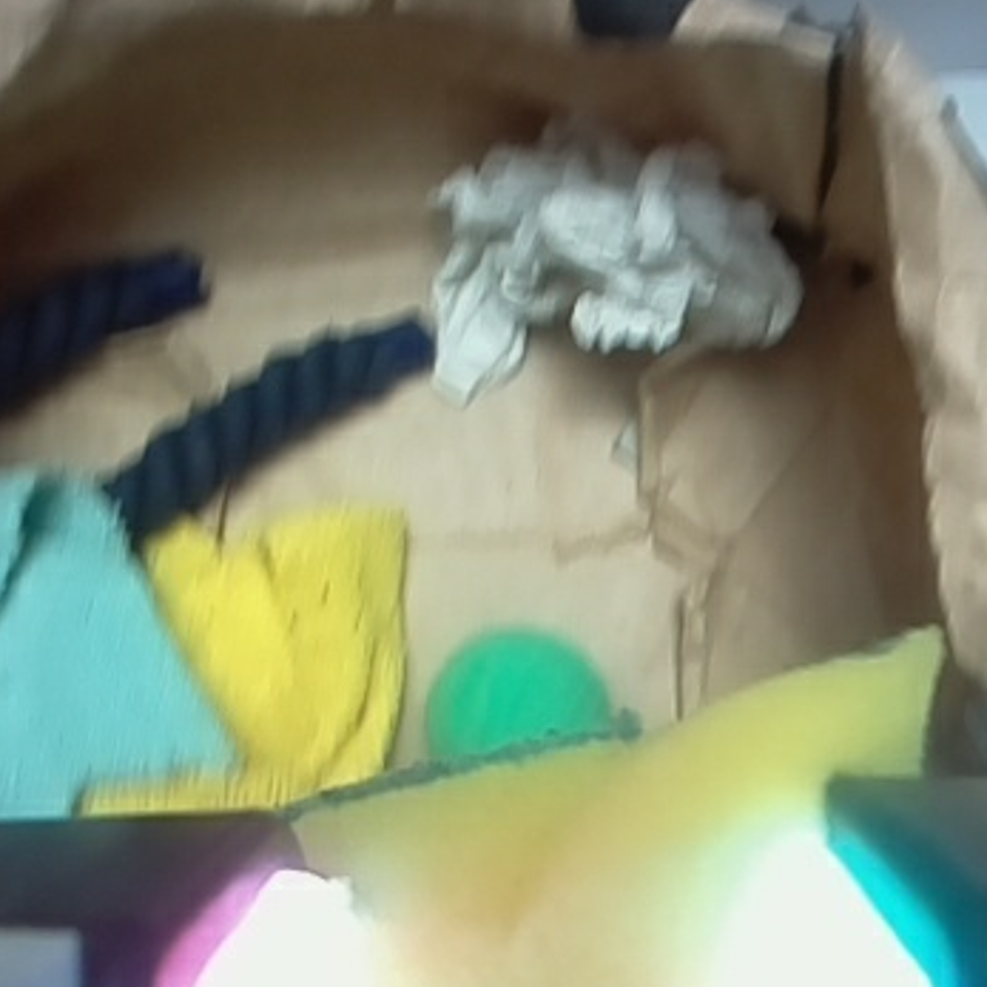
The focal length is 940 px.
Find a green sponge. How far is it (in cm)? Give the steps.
Position in the image: (519, 689)
Edge pixels: (427, 707), (597, 675)
Apparent size = sqrt((597 - 427)**2 + (707 - 675)**2) = 173 px
Actual size ~ 3.7 cm
Depth = focal length * actual size / apparent size = 940 * 3.7 / 173 = 20.1 cm
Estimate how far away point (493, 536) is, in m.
0.227
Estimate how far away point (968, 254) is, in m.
0.128
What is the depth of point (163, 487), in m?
0.201
